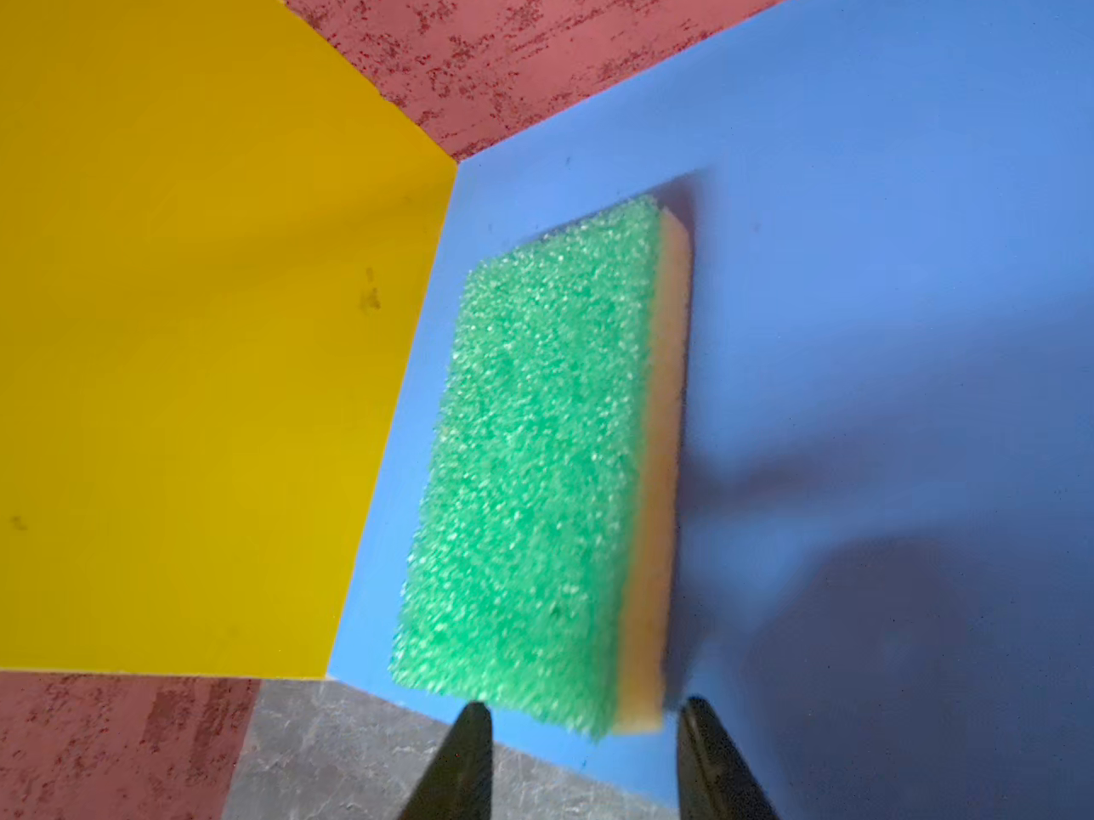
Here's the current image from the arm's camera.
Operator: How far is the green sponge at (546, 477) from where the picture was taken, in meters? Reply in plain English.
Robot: The estimated depth of the green sponge at (546, 477) from the camera is 0.137 meters.
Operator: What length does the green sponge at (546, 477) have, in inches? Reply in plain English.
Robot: In real life, the green sponge at (546, 477) is about 4.6 inches long.
